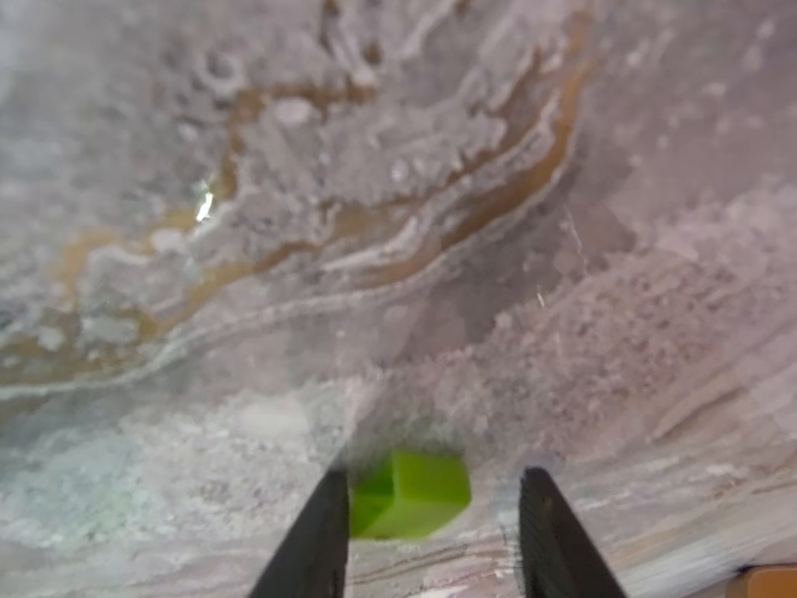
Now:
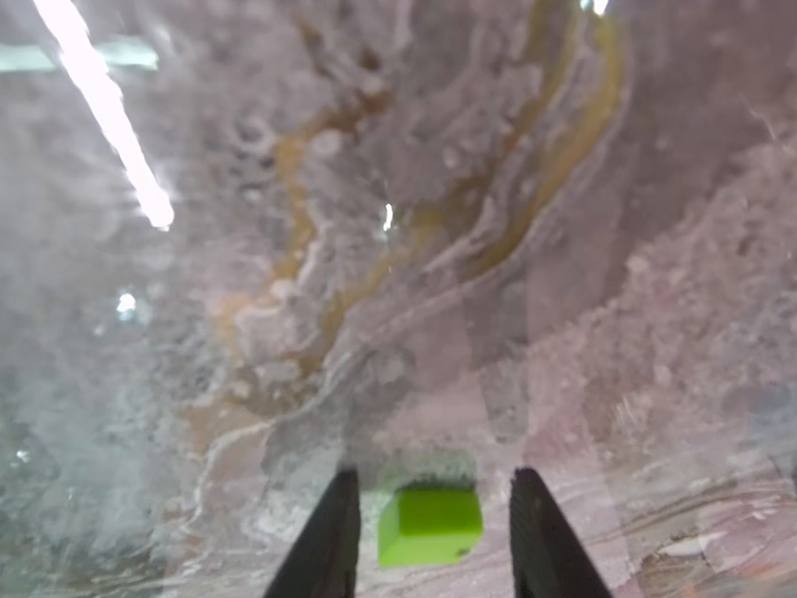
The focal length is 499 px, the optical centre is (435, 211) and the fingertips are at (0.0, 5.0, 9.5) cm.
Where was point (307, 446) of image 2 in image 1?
[97, 425]
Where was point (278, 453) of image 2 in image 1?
[55, 425]
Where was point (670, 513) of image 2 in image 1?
[430, 562]
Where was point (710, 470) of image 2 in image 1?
[480, 524]
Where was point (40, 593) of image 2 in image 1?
out of view
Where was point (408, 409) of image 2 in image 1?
[236, 407]
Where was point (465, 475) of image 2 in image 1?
[259, 491]
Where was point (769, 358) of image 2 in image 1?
[563, 430]
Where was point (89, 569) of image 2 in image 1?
out of view
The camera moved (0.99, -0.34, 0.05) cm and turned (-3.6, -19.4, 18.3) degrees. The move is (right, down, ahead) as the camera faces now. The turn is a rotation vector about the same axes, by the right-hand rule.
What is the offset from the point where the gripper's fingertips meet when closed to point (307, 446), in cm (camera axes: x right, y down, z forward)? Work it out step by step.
Same point in image 1: (97, 425)
Lens distortion: small
Corrected for the turn = (97, 425) rotated by (3.6, 19.4, -18.3) degrees = (370, 421)
Parallax in x = 370 − 307 = 63 px
Pixels from centre = 370 − 435 = -65 px
Depth = (focal length × move right − pixels from centre × move ahead) ÷ parallax = (499 × 0.99 − (-65) × 0.05) ÷ 63 = (494.01 − (-3.25)) ÷ 63 = 497.26 ÷ 63 = 7.9 cm
Right of the camera ≈ -2.0 cm
Down from the camera ≈ 3.5 cm
Offset = (right, down, depth) − fingertips = (-2.0, 3.5, 7.9) − (0.0, 5.0, 9.5) = (-2.0, -1.5, -1.6) cm
If I closed now, would that point be between the fingertips? no
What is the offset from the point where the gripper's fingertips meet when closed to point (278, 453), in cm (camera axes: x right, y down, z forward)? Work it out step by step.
Same point in image 1: (55, 425)
Lens distortion: small
Corrected for the turn = (55, 425) rotated by (3.6, 19.4, -18.3) degrees = (340, 427)
Parallax in x = 340 − 278 = 62 px
Pixels from centre = 340 − 435 = -95 px
Depth = (focal length × move right − pixels from centre × move ahead) ÷ parallax = (499 × 0.99 − (-95) × 0.05) ÷ 62 = (494.01 − (-4.75)) ÷ 62 = 498.76 ÷ 62 = 8.0 cm
Right of the camera ≈ -2.5 cm
Down from the camera ≈ 3.7 cm
Offset = (right, down, depth) − fingertips = (-2.5, 3.7, 8.0) − (0.0, 5.0, 9.5) = (-2.5, -1.3, -1.5) cm
If I closed now, would that point be between the fingertips? no
